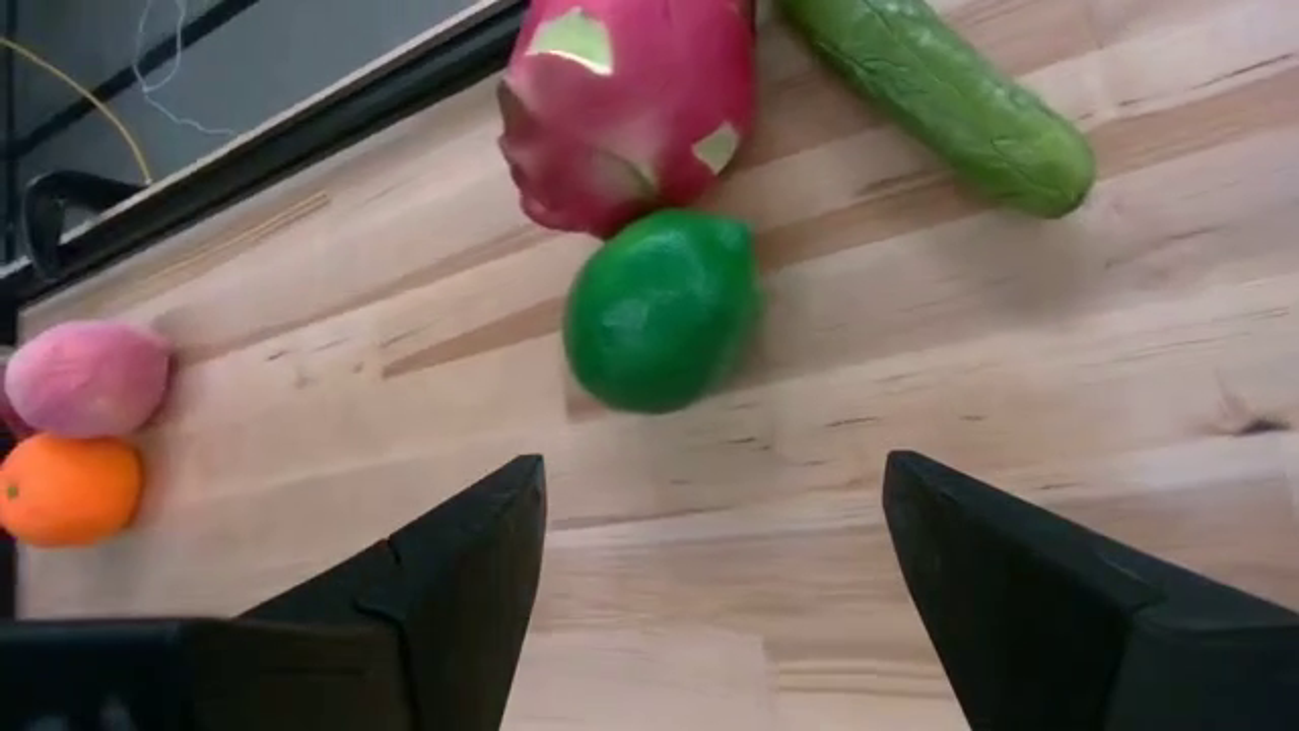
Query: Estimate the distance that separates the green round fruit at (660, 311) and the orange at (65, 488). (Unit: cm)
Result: Straight line: 42.8 cm.
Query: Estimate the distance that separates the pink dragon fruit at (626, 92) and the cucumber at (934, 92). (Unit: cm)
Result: Straight line: 10.2 cm.
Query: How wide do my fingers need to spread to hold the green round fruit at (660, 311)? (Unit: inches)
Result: Maybe 2.7 in.
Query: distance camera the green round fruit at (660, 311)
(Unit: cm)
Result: The green round fruit at (660, 311) sits about 21.9 cm away.
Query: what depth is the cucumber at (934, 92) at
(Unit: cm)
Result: 21.7 cm or so.
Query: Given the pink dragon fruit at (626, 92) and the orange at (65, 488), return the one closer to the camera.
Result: The pink dragon fruit is closest.
